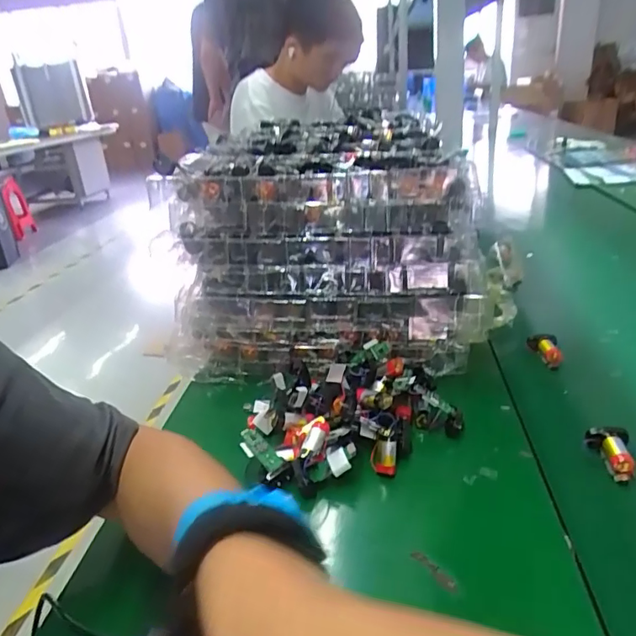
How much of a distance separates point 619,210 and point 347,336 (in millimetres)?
867

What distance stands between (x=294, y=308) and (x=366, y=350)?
85 mm

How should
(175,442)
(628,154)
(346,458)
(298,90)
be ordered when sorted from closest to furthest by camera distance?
(175,442), (346,458), (298,90), (628,154)

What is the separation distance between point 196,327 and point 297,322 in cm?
11.6

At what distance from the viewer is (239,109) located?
1.376 metres

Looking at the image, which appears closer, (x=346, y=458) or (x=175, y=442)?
(x=175, y=442)

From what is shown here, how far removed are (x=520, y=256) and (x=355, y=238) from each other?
538 millimetres

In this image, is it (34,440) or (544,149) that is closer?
(34,440)

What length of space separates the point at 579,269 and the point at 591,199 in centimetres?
39.3

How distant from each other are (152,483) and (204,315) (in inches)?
10.51

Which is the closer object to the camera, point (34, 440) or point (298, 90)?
point (34, 440)

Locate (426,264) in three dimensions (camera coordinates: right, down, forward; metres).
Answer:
(0.106, -0.052, 0.507)

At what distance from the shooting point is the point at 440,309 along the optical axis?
0.510 m

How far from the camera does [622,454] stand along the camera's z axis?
0.422m

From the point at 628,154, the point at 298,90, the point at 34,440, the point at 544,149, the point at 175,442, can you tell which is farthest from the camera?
the point at 544,149

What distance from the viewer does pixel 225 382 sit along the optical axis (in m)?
0.570

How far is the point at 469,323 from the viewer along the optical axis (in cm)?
53.0

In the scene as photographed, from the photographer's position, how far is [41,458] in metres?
0.265

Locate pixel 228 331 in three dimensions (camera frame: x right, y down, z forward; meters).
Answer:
(-0.095, 0.015, 0.546)

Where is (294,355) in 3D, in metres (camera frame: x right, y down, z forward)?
(-0.025, 0.040, 0.551)

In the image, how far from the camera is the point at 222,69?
240.5cm

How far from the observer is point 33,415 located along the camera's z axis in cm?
27.1

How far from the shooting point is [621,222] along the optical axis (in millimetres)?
1040
